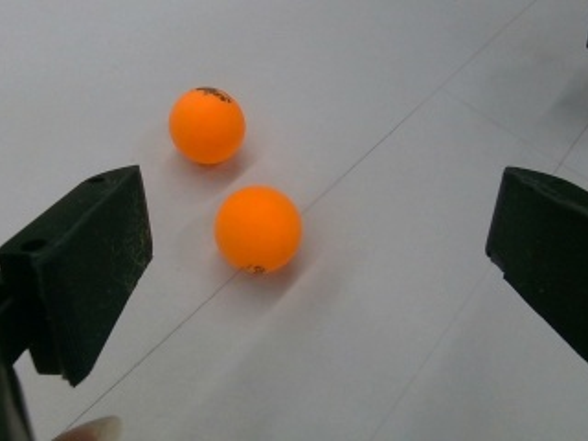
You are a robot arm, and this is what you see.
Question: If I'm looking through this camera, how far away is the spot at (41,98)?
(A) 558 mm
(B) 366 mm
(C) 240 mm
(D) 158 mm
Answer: (C)

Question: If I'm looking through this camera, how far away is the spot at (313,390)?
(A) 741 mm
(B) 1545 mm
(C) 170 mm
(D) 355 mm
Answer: (C)

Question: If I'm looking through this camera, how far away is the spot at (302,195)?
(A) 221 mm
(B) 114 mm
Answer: (A)

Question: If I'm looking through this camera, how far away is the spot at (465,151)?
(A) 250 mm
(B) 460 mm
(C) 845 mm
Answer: (A)

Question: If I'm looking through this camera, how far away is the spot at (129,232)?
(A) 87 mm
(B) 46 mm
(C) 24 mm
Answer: (A)

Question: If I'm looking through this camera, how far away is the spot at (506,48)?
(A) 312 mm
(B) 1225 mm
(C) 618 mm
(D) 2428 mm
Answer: (A)

